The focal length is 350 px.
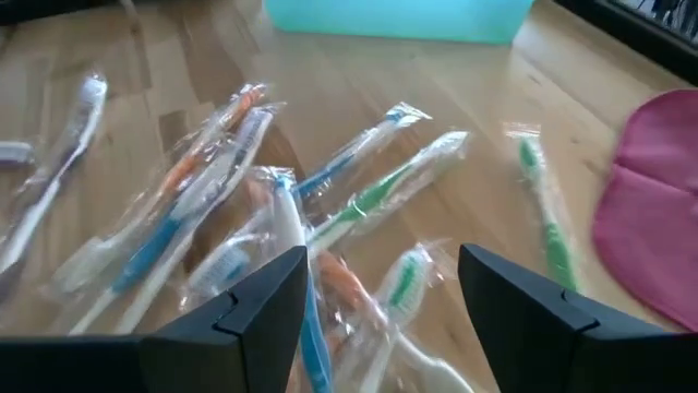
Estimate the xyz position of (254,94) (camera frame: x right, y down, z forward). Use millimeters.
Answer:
(-83, -81, 284)

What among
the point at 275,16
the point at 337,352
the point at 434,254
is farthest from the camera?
the point at 275,16

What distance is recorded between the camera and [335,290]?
18.7 centimetres

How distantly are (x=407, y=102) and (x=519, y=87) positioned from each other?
0.095 m

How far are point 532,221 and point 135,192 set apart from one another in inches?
10.00

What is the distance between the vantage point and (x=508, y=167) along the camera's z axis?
0.239m

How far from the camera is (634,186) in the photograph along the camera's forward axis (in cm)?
22.3

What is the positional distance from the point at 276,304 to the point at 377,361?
114mm

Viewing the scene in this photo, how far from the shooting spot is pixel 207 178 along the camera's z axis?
228 millimetres

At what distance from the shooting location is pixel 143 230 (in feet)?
0.689

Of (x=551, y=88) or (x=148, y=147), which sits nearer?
(x=148, y=147)

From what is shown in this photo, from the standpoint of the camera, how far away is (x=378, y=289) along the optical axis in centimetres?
18.8

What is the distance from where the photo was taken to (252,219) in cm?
20.7

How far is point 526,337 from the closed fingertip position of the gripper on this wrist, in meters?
0.046

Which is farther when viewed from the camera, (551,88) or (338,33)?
(338,33)

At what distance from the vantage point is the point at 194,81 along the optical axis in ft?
0.992

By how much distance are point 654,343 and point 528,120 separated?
250 millimetres

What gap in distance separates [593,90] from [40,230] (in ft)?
1.338

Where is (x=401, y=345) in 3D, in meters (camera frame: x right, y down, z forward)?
(0.022, 0.074, 0.173)

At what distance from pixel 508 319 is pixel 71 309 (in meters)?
0.215

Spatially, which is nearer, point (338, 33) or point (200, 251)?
point (200, 251)

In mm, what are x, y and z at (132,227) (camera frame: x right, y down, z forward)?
(-136, 19, 211)

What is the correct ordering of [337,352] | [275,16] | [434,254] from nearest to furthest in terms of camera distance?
1. [337,352]
2. [434,254]
3. [275,16]

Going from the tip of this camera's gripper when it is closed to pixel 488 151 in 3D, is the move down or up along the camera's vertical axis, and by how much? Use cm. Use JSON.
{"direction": "up", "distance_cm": 4.9}

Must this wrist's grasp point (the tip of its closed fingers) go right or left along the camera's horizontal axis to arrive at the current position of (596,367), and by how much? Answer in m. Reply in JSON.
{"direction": "right", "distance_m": 0.027}

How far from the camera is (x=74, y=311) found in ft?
0.600

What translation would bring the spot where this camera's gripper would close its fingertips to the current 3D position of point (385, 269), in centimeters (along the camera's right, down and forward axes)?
(0.5, 2.3, 8.8)
